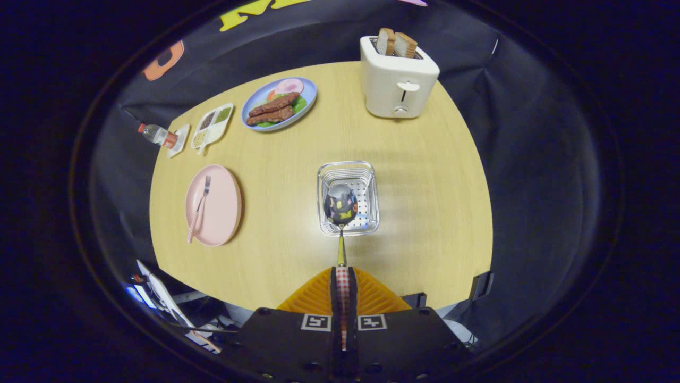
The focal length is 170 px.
* **est. distance the spot at (319, 271) to the pink plate seen at (222, 213):** 26.4 centimeters
* **the small divided dish seen at (212, 126) to the spot at (328, 154) dist:** 39.3 centimeters
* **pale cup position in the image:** No pale cup in view
* **the white toaster distance from viewpoint:** 20.4 centimeters
